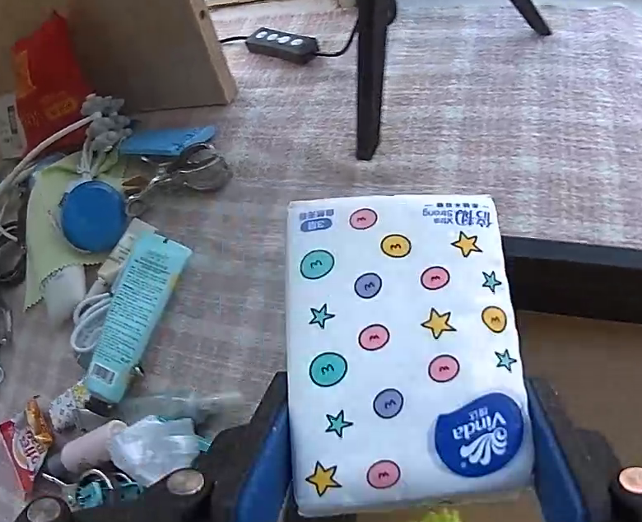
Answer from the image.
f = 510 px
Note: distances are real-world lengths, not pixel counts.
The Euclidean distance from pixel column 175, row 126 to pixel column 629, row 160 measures 0.325 m.
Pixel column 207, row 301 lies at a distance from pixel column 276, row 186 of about 0.084 m.
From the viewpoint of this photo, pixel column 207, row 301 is 0.298 m away.
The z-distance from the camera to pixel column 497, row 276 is 0.116 m.
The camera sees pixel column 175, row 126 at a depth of 0.380 m.
